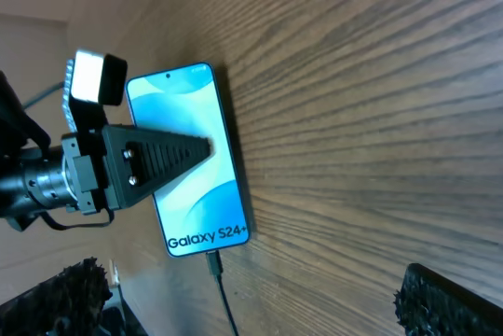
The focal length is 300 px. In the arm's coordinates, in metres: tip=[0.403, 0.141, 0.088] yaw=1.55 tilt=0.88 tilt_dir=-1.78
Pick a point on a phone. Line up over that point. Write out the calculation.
Phone: at (173, 99)
Spot straight below the gripper: (404, 200)
Offset right in the image ≈ -0.173 m
Offset up in the image ≈ 0.043 m
Image right, in the arm's axes = (cos(yaw), sin(yaw)) = (cos(1.55), sin(1.55)) = (0.021, 1.000)
Image up, in the arm's axes = (-sin(yaw), cos(yaw)) = (-1.000, 0.021)
Move = offset right × image right + offset up × image up = -0.173 × (0.021, 1.000) + 0.043 × (-1.000, 0.021) = (-0.047, -0.172) m
Target = tip + move = (0.403, 0.141) + (-0.047, -0.172) = (0.356, -0.031) m
Length of the move = √((-0.047)² + (-0.172)²) = 0.178 m
Already lined up (within 0.02 m)? 0.178 ≥ 0.02, so no
